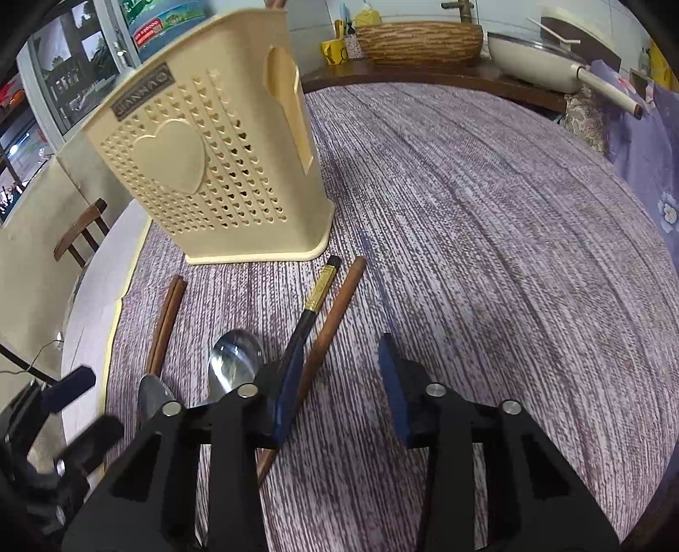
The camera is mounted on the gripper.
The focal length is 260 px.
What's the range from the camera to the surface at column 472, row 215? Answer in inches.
Around 6.7 inches.

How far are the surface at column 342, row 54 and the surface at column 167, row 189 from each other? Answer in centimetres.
Roughly 94.1 centimetres.

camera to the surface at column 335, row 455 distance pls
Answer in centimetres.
It's roughly 10.1 centimetres from the lens.

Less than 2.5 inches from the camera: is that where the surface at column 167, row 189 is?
no

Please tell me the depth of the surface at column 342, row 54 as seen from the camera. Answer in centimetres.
Roughly 69.8 centimetres from the viewpoint.

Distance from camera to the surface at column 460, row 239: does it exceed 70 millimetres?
yes

